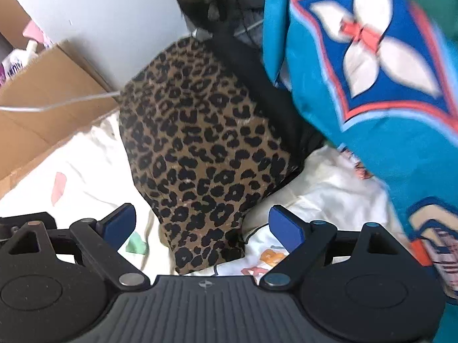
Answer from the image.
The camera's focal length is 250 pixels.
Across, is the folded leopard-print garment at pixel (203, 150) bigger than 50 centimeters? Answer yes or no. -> No.
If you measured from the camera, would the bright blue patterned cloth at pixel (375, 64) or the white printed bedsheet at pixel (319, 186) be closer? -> The bright blue patterned cloth.
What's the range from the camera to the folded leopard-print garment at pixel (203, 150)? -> 31.5 centimeters.
